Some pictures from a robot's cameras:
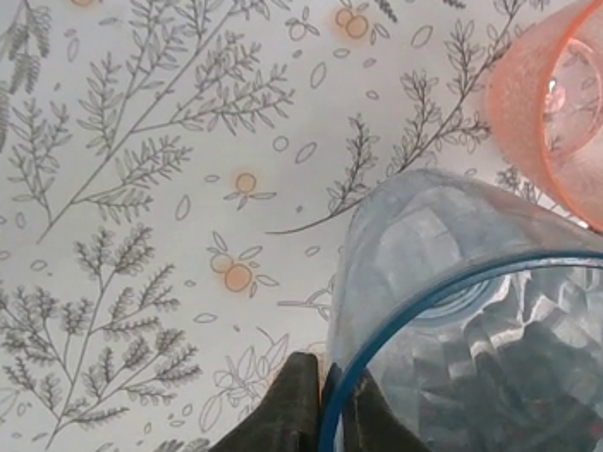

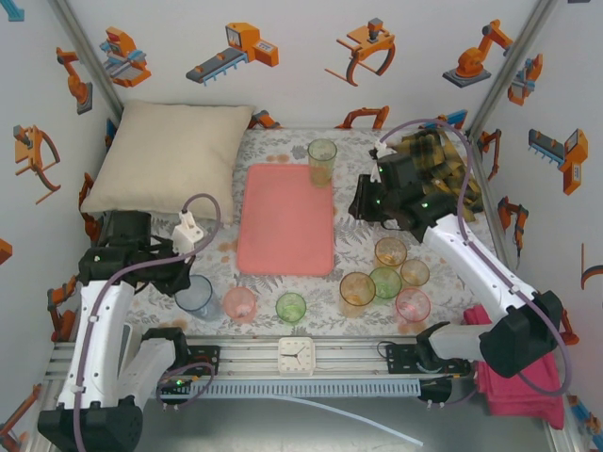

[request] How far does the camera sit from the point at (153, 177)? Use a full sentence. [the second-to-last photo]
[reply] The depth of the point at (153, 177) is 29.2 centimeters.
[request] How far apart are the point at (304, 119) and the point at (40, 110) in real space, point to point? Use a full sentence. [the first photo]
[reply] The point at (40, 110) lies at a distance from the point at (304, 119) of about 10.9 centimeters.
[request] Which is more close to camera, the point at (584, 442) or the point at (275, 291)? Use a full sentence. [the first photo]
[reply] Comparing how far the point at (584, 442) and the point at (275, 291) are from the camera, the nearer is the point at (584, 442).
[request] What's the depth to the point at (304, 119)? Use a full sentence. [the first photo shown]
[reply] The depth of the point at (304, 119) is 28.8 centimeters.
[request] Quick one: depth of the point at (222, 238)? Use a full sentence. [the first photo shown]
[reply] The distance from the camera to the point at (222, 238) is 29.9 centimeters.
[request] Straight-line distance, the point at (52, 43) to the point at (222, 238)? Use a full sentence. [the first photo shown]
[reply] The actual distance between the point at (52, 43) and the point at (222, 238) is close to 10.3 centimeters.
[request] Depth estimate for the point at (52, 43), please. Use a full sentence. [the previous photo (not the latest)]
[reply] From the lens, the point at (52, 43) is about 28.0 centimeters away.
